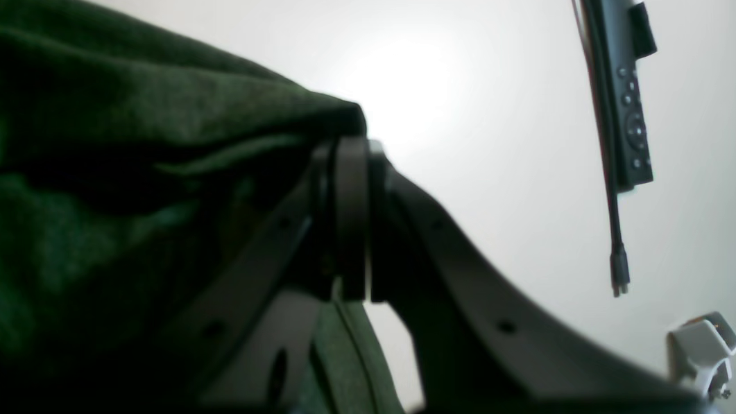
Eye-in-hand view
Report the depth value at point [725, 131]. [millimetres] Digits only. 449
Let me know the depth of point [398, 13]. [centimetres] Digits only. 18.3
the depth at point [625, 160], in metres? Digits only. 0.283
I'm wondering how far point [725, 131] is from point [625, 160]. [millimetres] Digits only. 293
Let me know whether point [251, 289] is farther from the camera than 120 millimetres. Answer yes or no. no
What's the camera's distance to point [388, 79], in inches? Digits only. 6.9
